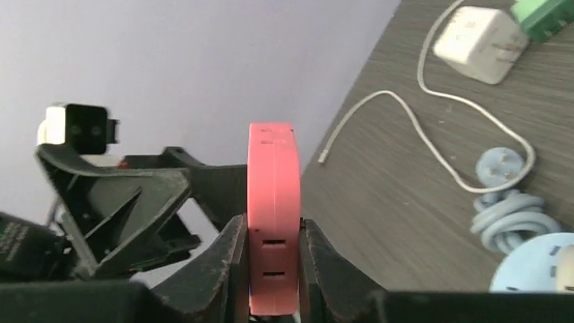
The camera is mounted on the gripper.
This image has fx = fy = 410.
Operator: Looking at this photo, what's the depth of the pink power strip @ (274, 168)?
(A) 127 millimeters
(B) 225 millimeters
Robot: (A) 127 millimeters
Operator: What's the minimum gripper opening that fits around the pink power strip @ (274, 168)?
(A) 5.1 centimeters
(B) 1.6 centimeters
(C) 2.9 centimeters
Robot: (B) 1.6 centimeters
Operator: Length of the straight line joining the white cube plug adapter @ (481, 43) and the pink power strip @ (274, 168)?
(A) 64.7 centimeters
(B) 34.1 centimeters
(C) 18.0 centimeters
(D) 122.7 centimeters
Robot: (B) 34.1 centimeters
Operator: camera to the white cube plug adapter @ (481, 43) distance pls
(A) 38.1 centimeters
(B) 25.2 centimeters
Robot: (A) 38.1 centimeters
